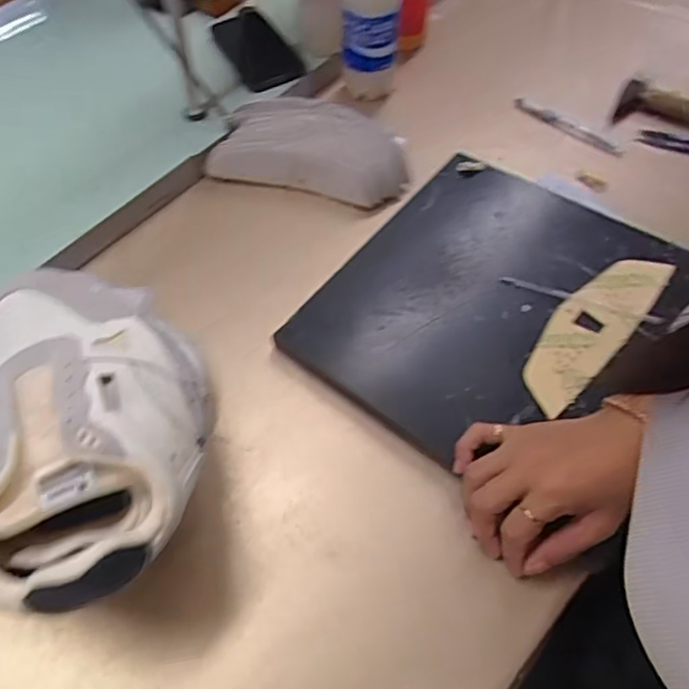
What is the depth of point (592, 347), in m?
0.508
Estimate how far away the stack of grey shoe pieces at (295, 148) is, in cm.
67.2
